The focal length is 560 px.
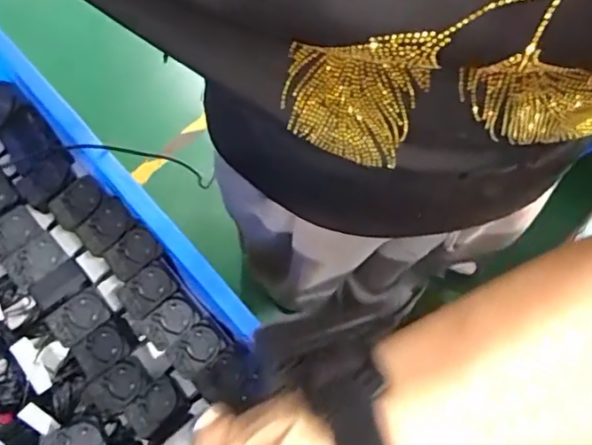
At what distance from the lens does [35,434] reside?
58.4 cm

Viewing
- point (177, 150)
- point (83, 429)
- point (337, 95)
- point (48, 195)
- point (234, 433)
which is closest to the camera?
point (234, 433)

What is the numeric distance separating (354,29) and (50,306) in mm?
490

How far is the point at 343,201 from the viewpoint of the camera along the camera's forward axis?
0.427m

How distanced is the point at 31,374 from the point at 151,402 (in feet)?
0.429

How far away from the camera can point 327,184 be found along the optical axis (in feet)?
1.364

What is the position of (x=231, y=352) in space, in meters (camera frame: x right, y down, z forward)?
(-0.068, 0.134, 0.584)

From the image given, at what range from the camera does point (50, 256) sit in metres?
0.582

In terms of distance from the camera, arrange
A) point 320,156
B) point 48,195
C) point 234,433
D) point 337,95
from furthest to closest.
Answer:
point 48,195 > point 320,156 > point 337,95 > point 234,433

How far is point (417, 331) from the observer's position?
23.8 centimetres

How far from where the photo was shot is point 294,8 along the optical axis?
0.199 m

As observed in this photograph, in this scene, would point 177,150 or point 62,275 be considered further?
point 177,150

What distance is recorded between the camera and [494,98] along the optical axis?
0.878 ft

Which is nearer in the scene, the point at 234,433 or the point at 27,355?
the point at 234,433

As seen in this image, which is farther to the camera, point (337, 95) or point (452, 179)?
point (452, 179)

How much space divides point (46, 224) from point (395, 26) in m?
0.539

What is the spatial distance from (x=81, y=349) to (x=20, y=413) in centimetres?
8.4

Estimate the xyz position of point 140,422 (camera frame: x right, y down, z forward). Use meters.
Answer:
(-0.159, 0.202, 0.569)

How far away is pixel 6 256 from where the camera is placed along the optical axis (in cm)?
57.3

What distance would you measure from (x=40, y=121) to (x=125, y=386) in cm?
32.4

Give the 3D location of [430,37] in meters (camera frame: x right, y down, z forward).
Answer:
(0.048, -0.067, 0.200)

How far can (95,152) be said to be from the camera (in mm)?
476

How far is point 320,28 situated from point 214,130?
0.314 m
